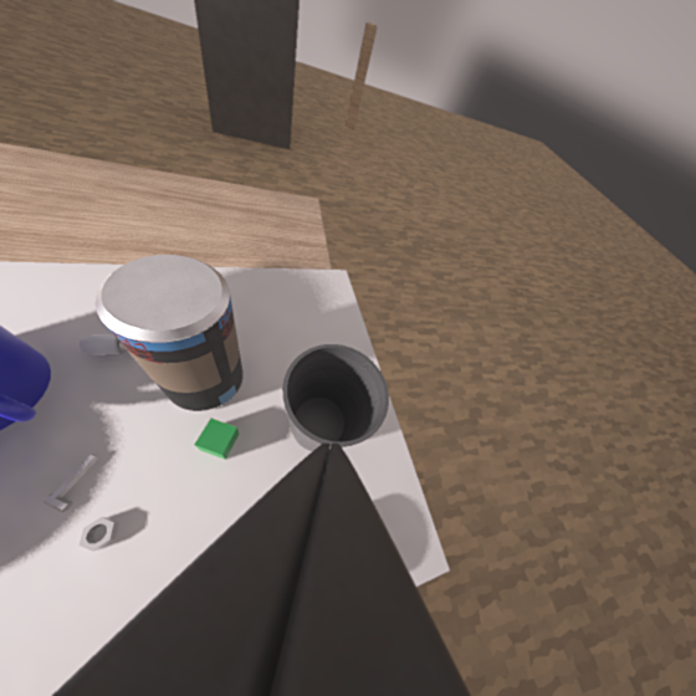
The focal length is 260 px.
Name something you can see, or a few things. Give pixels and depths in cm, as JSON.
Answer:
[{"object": "block", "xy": [216, 439], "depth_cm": 20.2}, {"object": "cup", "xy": [334, 397], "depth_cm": 25.6}, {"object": "plug", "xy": [101, 344], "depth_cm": 22.3}, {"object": "nut", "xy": [90, 532], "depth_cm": 17.0}, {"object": "can", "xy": [175, 327], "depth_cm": 13.7}, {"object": "hex key", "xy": [59, 495], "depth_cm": 17.5}]

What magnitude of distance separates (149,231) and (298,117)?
2620mm

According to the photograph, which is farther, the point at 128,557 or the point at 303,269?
the point at 303,269

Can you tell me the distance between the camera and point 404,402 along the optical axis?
3.301 feet

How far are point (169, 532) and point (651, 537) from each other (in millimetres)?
1614

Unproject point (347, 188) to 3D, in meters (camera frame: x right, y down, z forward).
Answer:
(-0.004, -1.101, 1.776)

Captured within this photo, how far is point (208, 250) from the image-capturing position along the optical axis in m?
0.336

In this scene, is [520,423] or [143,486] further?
[520,423]

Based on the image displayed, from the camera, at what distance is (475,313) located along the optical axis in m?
1.413

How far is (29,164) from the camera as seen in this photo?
1.094 feet

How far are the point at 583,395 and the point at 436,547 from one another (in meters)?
1.538

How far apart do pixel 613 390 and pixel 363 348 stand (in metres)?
1.766

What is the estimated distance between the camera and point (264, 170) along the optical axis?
5.307ft

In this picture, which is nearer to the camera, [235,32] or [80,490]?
[80,490]

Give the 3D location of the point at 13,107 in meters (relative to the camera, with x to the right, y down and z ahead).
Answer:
(-1.715, -1.231, 1.318)

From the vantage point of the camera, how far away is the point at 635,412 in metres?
1.330

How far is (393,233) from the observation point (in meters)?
1.628

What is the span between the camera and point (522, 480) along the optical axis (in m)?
0.961
